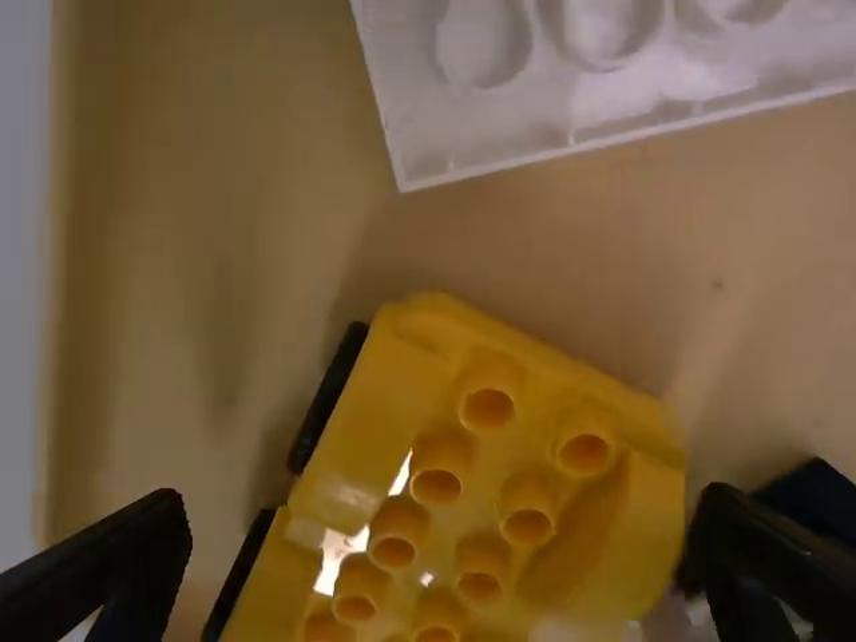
Which side of the fingers is the white block at (615, 68) on, and how far over? [mm]
right 23 millimeters

How much distance separates the camera from the white block at (615, 68)? [mm]
around 68 millimeters

Give the distance from the end effector fingertips to the dark block at (812, 502). [mm]
around 73 millimeters

